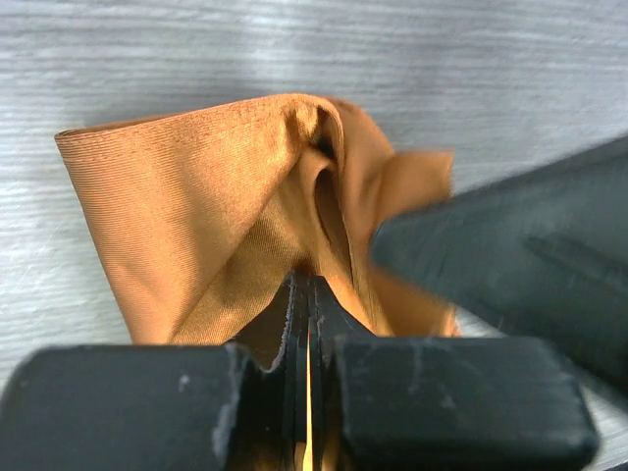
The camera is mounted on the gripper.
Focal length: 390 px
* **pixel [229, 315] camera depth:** 6 in
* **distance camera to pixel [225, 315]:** 6 in
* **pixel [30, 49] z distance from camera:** 4 in
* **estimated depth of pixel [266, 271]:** 6 in
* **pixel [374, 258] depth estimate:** 4 in
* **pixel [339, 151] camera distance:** 5 in
